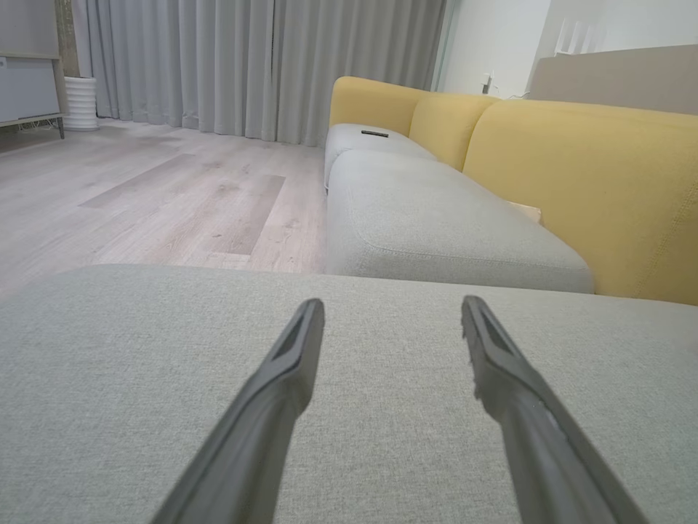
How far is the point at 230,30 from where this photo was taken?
10.614 feet

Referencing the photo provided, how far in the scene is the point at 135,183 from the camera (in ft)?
6.150

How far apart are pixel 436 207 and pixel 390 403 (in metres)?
0.647

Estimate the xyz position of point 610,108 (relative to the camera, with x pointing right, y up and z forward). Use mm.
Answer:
(707, 421, 890)

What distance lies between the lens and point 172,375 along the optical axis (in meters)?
0.276

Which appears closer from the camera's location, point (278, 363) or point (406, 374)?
point (278, 363)

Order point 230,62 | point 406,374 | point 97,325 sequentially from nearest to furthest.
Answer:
point 406,374 → point 97,325 → point 230,62

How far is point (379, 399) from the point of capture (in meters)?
0.265

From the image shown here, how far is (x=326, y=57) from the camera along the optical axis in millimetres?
3368

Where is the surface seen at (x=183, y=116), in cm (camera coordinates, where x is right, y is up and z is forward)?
(-152.7, 135.6, 352.1)

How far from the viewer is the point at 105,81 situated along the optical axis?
3.374 m

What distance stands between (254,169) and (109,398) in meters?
2.392

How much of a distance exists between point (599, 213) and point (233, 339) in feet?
2.805

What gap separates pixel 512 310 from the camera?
41.4cm

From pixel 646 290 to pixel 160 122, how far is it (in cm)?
395.9

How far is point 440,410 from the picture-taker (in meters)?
0.259

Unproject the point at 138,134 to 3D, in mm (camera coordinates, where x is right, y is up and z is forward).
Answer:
(-1656, 1009, 3014)

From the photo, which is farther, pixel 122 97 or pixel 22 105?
pixel 122 97

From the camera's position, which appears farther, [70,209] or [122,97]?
[122,97]

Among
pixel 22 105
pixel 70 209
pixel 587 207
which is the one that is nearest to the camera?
pixel 587 207

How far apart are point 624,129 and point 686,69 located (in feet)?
1.337

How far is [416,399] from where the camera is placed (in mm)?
267

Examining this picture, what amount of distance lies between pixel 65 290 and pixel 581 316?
587mm
